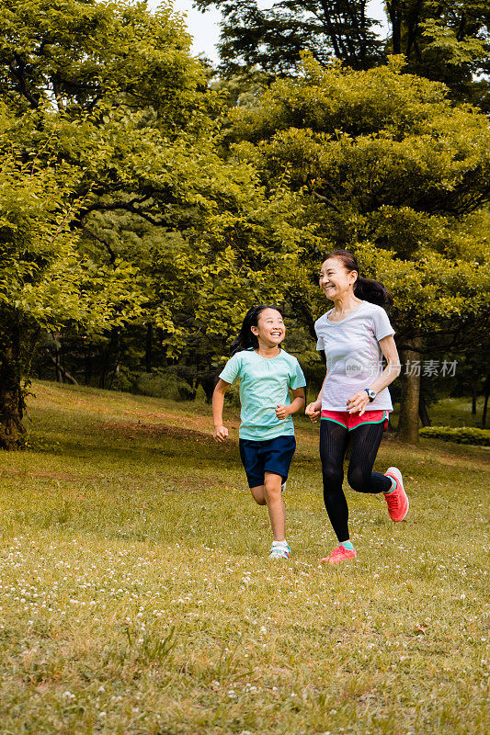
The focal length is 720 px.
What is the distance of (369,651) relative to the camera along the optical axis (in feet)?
12.5

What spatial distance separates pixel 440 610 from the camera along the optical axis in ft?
15.8

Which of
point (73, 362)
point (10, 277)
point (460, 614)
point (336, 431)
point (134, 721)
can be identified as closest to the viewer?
point (134, 721)

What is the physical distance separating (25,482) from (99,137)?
6.73m

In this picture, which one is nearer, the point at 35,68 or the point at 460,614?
the point at 460,614

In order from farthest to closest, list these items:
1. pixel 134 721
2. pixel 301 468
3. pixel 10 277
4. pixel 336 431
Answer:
pixel 301 468 > pixel 10 277 > pixel 336 431 > pixel 134 721

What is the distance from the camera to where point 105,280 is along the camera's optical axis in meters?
13.8

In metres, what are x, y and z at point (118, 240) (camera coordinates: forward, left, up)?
(21.95, 3.87, 3.88)

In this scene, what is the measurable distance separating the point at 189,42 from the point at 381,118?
478 centimetres

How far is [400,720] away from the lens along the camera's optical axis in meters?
3.04

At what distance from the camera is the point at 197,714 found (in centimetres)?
291

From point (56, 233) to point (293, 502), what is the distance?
20.4 ft

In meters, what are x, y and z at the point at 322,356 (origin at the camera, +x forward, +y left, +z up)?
(22.11, -2.37, 0.35)

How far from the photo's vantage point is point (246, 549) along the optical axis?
7.13 m

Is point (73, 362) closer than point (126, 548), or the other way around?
point (126, 548)

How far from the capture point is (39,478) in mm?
11789

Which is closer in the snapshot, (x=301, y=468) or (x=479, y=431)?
(x=301, y=468)

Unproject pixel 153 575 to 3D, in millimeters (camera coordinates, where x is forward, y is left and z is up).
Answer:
(5039, 637, -1457)

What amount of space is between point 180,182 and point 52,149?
2499 mm

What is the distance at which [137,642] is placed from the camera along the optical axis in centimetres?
358

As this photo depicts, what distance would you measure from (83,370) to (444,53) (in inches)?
1147

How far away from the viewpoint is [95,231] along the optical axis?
2361cm

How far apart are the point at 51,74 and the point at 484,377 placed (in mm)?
36626
